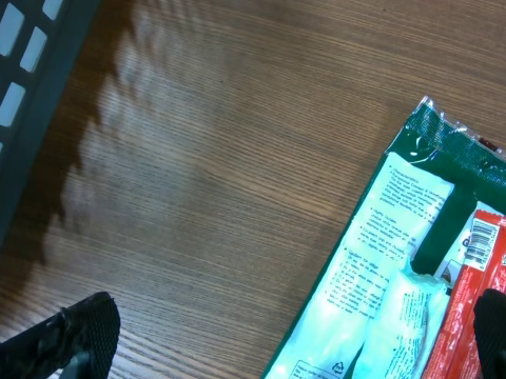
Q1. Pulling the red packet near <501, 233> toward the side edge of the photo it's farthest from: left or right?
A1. left

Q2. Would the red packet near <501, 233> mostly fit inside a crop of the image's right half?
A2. yes

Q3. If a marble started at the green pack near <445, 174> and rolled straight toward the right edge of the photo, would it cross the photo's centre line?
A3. no

